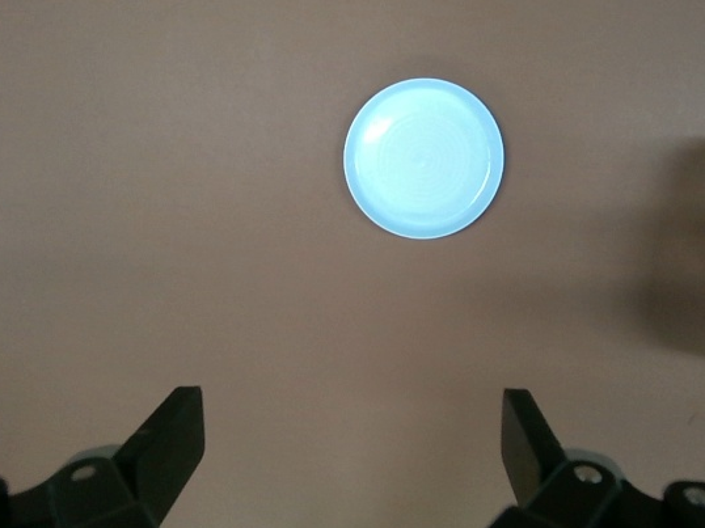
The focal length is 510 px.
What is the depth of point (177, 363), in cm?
67.3
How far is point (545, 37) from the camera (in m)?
0.575
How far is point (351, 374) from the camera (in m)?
0.652
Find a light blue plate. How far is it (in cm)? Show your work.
Pixel: (425, 153)
Opposite edges: (343, 158), (502, 158)
Size in the image = 502 - 343 = 159 px
Real size ~ 18.4 cm
Depth = focal length * real size / size in the image = 510 * 18.4 / 159 = 59.0 cm
